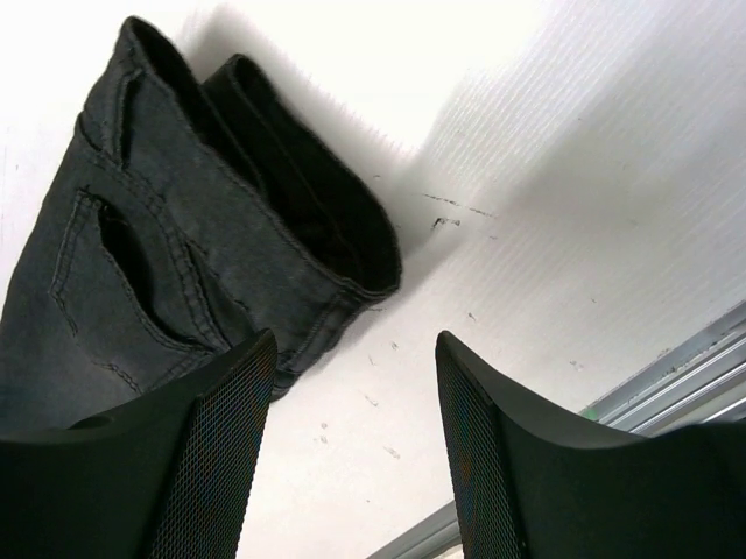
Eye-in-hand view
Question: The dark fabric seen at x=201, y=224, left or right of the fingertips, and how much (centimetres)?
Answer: Roughly 6.9 centimetres to the left for the dark fabric seen at x=201, y=224.

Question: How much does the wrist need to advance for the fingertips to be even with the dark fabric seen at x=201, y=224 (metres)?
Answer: Something like 0.063 metres.

